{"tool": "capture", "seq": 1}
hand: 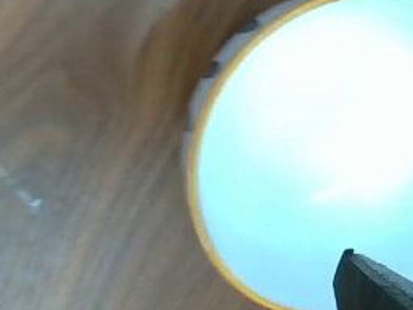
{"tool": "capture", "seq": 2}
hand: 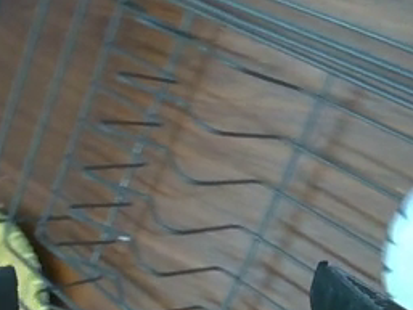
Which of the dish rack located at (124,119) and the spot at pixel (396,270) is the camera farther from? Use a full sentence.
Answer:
Measured from the camera, the farther of the dish rack located at (124,119) and the spot at pixel (396,270) is the dish rack located at (124,119).
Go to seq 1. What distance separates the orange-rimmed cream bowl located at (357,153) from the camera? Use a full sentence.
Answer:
The distance from the camera to the orange-rimmed cream bowl located at (357,153) is 246 mm.
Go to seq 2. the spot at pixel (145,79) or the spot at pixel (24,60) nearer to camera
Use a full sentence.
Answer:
Looking at the spot at pixel (145,79) and the spot at pixel (24,60), the camera sits closer to the spot at pixel (145,79).
